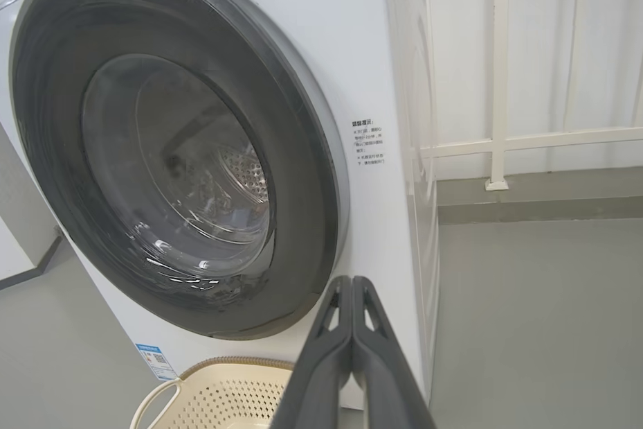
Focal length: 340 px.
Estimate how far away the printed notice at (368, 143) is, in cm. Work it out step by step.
True span ≈ 4.6 cm
Opposite edges: (366, 118), (371, 165)
Span in the image = sqrt((371 - 366)^2 + (165 - 118)^2) = 47 px
Depth = focal length * true span / span in the image = 340 * 4.6 / 47 = 33.3 cm
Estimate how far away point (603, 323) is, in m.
0.644
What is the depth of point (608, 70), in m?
0.920
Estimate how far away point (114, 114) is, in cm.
44.9
